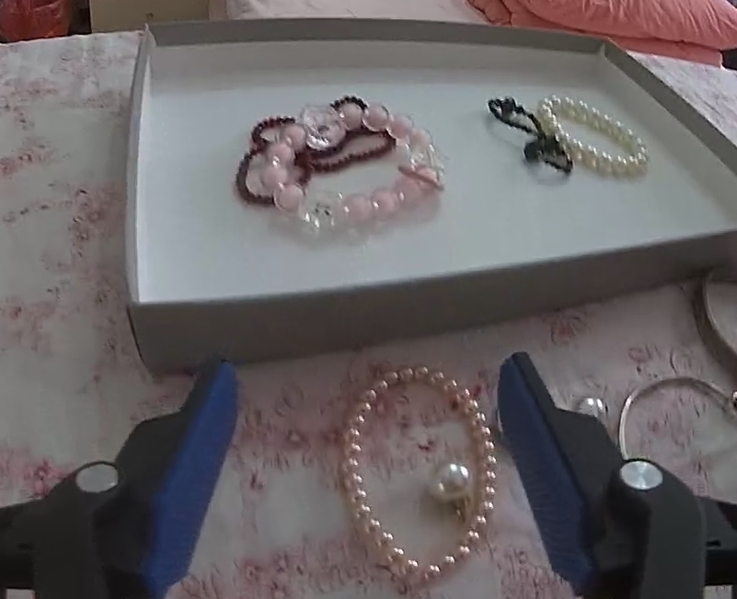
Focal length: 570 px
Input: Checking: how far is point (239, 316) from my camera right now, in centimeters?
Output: About 16.3cm.
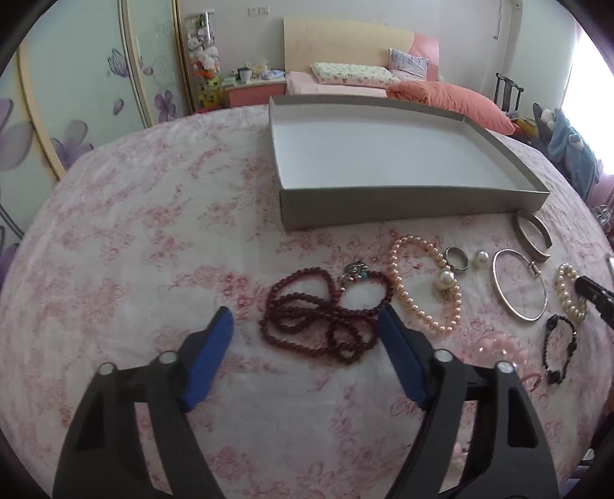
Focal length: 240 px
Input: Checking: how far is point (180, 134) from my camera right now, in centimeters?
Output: About 27.4cm.
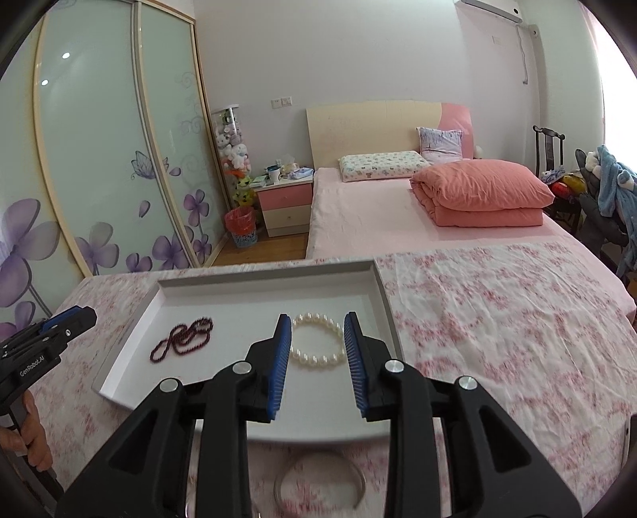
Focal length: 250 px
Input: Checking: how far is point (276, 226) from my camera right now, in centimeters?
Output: About 203.7cm.
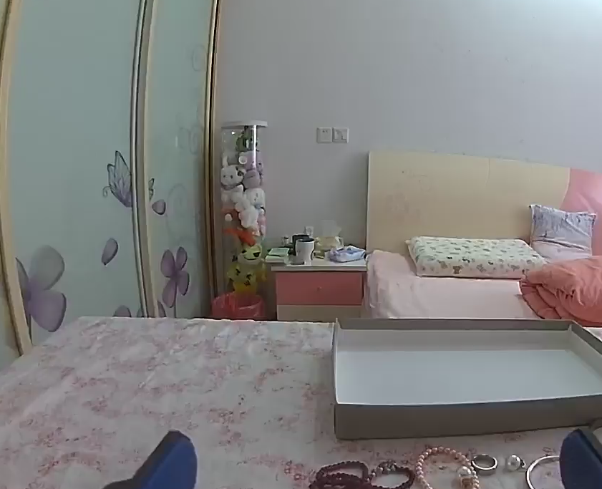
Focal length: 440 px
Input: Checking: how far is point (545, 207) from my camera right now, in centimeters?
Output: About 220.1cm.
